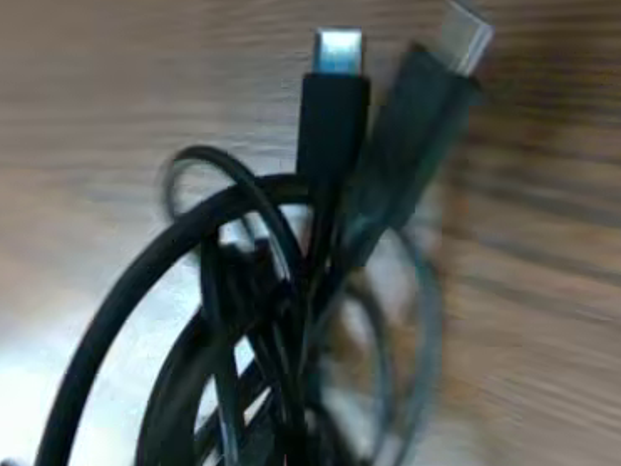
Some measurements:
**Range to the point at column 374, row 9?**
113 mm

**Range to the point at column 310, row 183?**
92 mm

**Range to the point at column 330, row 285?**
98 mm

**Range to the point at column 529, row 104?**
100 mm

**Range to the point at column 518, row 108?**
102 mm

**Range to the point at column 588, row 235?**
101 mm

